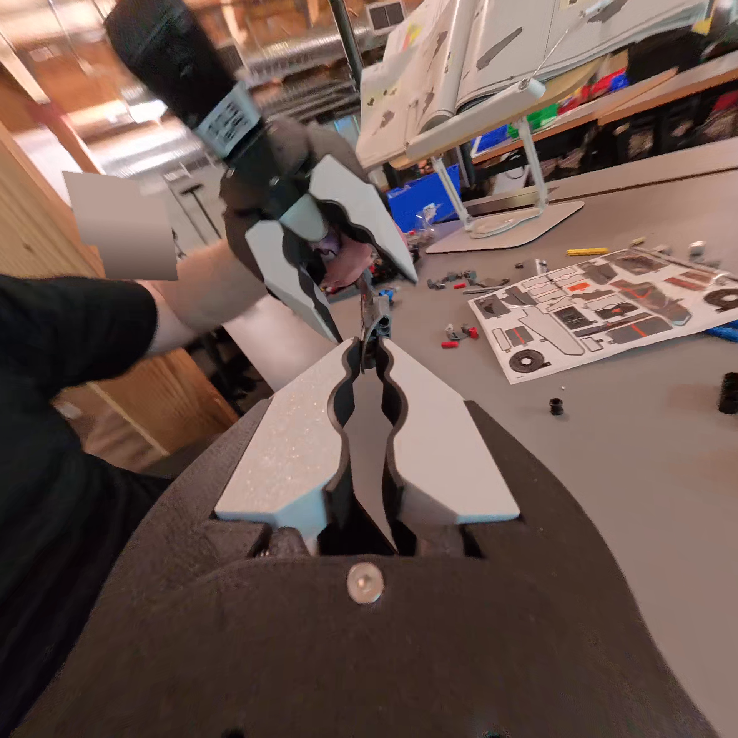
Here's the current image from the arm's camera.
Tell me how far into the scene pixel <119, 81> sits, measured from the camera. A rough figure will do.
Answer: 3581 mm
What's the depth to the panel @ <369, 319>? A rough figure will do.
Answer: 153 mm
Check: the sticker sheet @ <598, 304> nearer than 120 mm to camera? Reply YES or NO.
Answer: NO
please estimate depth for the open instruction book @ <499, 60>
A rough figure will do.
Answer: 391 mm
